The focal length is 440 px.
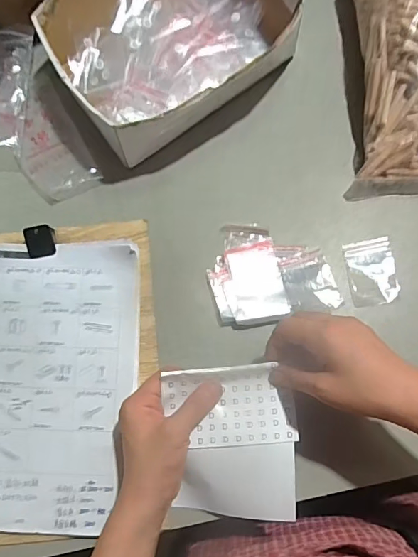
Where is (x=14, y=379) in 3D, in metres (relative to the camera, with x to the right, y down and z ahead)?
(-0.197, 0.105, 0.437)

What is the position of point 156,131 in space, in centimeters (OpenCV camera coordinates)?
(-5.2, -14.0, 47.8)

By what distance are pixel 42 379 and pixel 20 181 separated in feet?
0.731

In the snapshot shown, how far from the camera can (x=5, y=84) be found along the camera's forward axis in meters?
0.523

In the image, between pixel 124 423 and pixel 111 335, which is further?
pixel 111 335

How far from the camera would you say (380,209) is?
0.498 m

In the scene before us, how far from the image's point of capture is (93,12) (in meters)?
0.549

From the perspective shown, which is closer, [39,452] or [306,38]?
[39,452]

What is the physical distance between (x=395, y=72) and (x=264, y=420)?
0.368 meters

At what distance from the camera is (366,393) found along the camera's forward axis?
320 mm

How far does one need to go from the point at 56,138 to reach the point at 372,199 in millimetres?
355

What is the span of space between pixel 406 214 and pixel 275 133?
0.565 feet

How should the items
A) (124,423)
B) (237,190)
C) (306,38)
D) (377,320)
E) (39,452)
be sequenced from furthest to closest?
(306,38), (237,190), (377,320), (39,452), (124,423)

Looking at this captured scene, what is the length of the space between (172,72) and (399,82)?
0.776 feet

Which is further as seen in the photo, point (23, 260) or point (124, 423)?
point (23, 260)

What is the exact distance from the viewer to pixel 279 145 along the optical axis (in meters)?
0.532

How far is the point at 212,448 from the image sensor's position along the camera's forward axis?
15.21 inches

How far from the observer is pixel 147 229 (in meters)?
0.497

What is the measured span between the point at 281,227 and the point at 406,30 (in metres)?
0.215

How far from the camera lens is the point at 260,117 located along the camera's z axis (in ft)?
1.778

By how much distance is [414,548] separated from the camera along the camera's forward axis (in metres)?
0.319

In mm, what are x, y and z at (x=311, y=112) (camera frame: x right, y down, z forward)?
(117, -179, 540)

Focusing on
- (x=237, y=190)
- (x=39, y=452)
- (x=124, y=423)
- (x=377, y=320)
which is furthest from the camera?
(x=237, y=190)
